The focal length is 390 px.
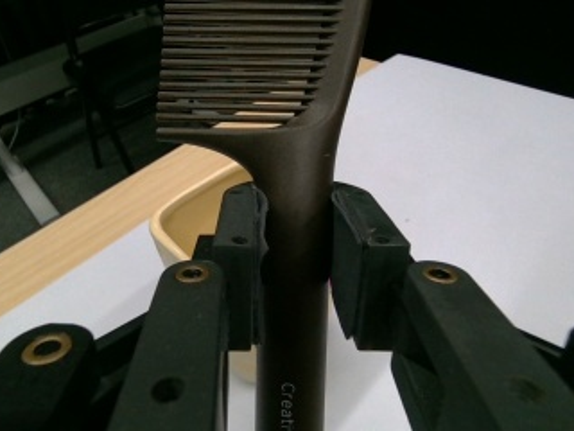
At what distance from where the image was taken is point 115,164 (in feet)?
4.917

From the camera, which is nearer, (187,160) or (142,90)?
(187,160)

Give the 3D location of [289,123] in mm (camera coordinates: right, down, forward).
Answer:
(1, -23, 98)

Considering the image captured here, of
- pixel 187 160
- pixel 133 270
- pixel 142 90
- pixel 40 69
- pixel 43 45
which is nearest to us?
pixel 133 270

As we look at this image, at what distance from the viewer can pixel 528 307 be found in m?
0.283

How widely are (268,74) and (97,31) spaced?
65.59 inches

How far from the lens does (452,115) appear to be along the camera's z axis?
460 millimetres

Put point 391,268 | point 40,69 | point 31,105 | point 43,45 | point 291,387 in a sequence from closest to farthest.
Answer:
1. point 391,268
2. point 291,387
3. point 40,69
4. point 43,45
5. point 31,105

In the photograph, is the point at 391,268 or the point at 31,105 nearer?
the point at 391,268

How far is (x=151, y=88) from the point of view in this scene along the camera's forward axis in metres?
1.051

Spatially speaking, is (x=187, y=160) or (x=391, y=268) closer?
(x=391, y=268)

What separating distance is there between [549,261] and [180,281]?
33.0 centimetres

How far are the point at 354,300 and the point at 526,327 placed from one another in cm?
24.9

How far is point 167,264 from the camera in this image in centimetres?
21.0

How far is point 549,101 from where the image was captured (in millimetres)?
470

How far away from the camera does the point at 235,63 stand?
0.097m

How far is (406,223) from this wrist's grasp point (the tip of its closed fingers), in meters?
0.254

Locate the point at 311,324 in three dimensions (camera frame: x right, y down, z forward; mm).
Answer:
(6, 28, 102)

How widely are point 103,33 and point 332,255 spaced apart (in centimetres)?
164.2

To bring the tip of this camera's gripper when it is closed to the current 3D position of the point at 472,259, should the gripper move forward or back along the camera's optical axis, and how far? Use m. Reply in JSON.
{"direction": "forward", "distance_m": 0.203}

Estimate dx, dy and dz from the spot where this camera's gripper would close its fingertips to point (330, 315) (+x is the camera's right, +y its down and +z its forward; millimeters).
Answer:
(27, 70, 172)

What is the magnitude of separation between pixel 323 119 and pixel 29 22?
185.7 cm

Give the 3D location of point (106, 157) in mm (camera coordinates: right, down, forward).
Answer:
(-731, -236, 1540)

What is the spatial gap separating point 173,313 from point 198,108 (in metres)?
0.056

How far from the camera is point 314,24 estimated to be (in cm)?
9.7

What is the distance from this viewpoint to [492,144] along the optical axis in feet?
1.371

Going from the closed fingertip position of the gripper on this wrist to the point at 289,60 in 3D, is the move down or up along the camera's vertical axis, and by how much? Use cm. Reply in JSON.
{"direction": "up", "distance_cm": 4.1}
